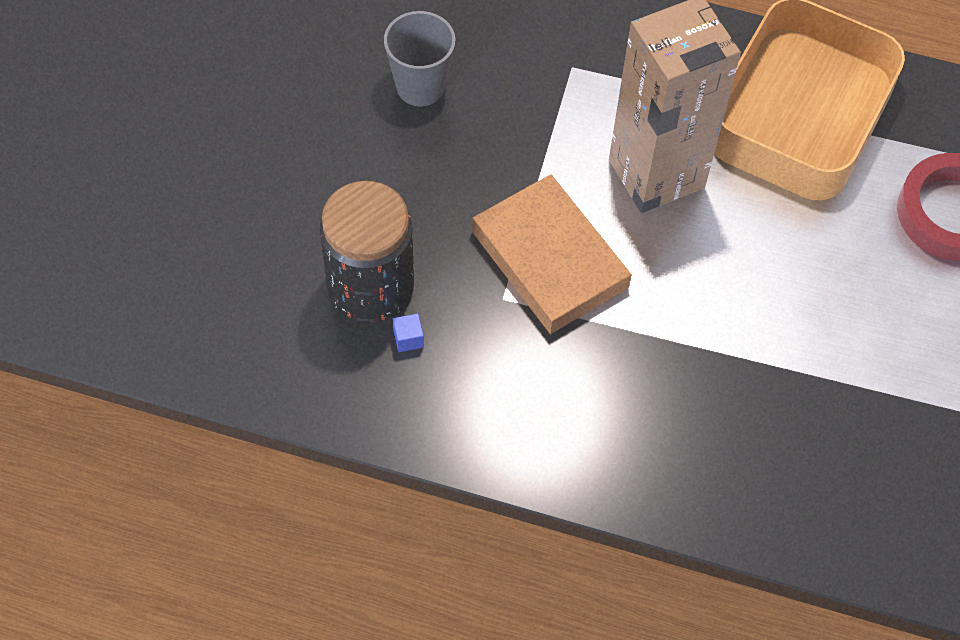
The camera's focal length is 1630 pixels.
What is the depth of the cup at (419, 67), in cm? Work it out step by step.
True size: about 9.1 cm
Opposite edges: (419, 11), (419, 105)
Apparent size = 105 - 11 = 94 px
Depth = focal length * true size / apparent size = 1630 * 9.1 / 94 = 157.8 cm
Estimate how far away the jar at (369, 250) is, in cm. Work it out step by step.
True size: about 7.9 cm
Opposite edges: (323, 252), (412, 249)
Apparent size = sqrt((412 - 323)^2 + (252 - 249)^2) = 89 px
Depth = focal length * true size / apparent size = 1630 * 7.9 / 89 = 144.7 cm
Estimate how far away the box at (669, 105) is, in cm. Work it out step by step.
True size: about 9.7 cm
Opposite edges: (619, 97), (724, 114)
Apparent size = sqrt((724 - 619)^2 + (114 - 97)^2) = 106 px
Depth = focal length * true size / apparent size = 1630 * 9.7 / 106 = 149.2 cm
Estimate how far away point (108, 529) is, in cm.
223.5
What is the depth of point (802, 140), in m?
1.606
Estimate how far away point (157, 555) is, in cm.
221.9
